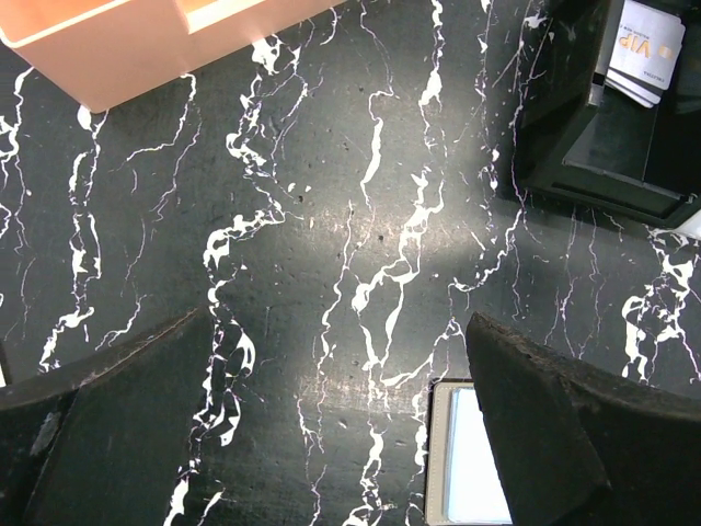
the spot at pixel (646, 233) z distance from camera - 13.3 in.
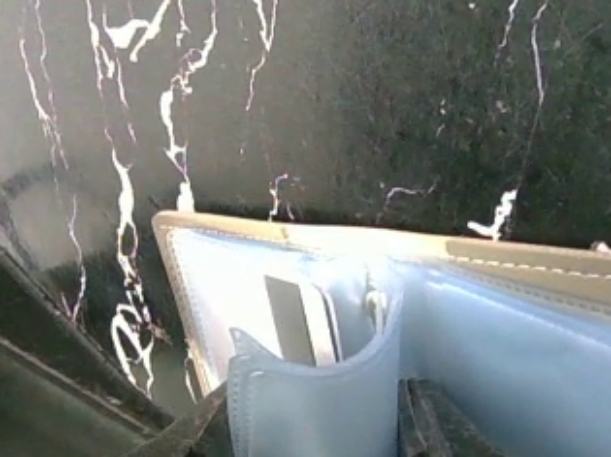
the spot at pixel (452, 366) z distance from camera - 5.1 in.
